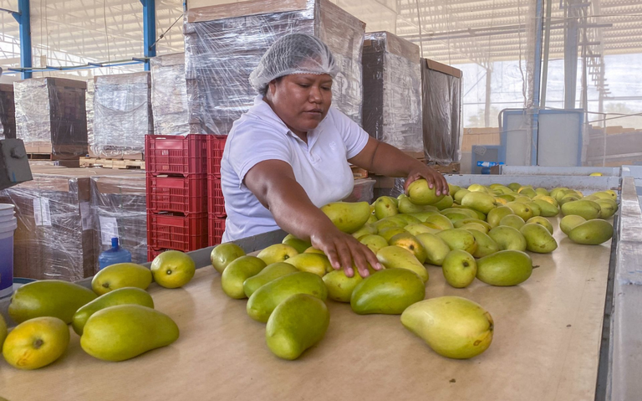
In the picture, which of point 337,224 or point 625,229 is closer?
point 625,229

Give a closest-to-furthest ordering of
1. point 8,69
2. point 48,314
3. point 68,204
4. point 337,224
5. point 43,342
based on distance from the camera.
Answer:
1. point 43,342
2. point 48,314
3. point 337,224
4. point 68,204
5. point 8,69

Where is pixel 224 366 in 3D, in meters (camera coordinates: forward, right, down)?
(0.88, -0.17, 0.30)

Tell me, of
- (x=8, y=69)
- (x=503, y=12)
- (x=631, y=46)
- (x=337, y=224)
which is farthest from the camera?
(x=8, y=69)

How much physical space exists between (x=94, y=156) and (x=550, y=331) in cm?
620

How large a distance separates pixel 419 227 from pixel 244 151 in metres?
0.75

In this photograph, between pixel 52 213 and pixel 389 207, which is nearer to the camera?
pixel 389 207

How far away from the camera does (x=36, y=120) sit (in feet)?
21.5

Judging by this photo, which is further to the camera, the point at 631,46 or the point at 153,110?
the point at 631,46

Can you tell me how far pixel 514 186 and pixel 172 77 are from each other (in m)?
3.57

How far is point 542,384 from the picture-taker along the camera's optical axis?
0.81m

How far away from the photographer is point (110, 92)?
5.91 m

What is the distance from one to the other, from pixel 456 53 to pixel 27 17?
10331mm

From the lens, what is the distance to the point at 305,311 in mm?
936

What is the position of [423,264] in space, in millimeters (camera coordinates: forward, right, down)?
(1532, 320, 199)

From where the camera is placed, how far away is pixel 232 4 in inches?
157

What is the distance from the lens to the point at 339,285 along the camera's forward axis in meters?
1.19

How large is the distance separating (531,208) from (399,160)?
0.76 m

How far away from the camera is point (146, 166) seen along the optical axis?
412 centimetres

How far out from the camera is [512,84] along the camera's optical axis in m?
8.41

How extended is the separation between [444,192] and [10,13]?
13974mm

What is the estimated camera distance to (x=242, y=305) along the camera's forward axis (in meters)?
1.21

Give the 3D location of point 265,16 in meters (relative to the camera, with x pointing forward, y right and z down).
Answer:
(3.90, -0.44, -1.46)
